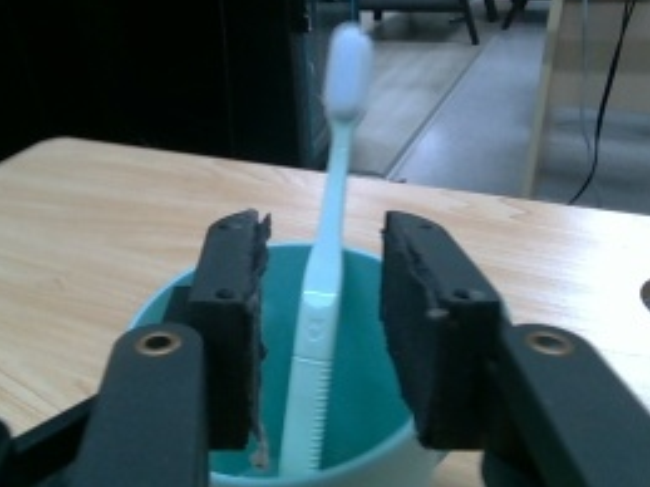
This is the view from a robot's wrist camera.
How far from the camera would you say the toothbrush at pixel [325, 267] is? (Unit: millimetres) 167 mm or so.
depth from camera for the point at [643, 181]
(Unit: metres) Maybe 1.683 m.
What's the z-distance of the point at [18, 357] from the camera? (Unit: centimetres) Maybe 27.9 cm.
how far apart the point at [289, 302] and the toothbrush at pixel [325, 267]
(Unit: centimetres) About 2.4 cm, straight-line.
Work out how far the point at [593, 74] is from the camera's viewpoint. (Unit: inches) Around 50.3 in.
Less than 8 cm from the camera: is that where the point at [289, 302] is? No.
